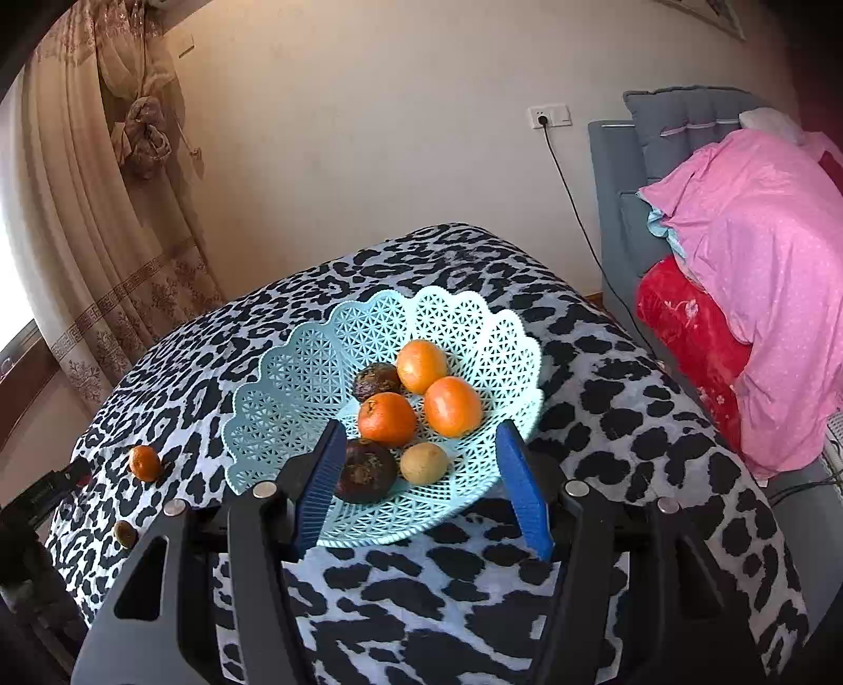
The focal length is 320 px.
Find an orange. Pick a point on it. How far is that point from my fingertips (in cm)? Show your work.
Where the fingertips would meet: at (420, 434), depth ≈ 12.9 cm
Orange: at (384, 417), depth ≈ 19.9 cm
Forward = object depth − fingertip depth = 19.9 − 12.9 = 7.0 cm
Right of the fingertips ≈ -2.2 cm
Down from the fingertips ≈ 0.9 cm
Distance = √(forward² + right² + down²) = √(7.0² + (-2.2)² + 0.9²) = 7.4 cm
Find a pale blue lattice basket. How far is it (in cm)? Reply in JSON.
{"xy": [303, 389], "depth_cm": 26.1}
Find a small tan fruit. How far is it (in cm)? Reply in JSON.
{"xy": [425, 460], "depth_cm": 17.9}
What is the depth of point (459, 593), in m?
0.129
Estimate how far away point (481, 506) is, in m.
0.169
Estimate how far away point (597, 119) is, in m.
0.935
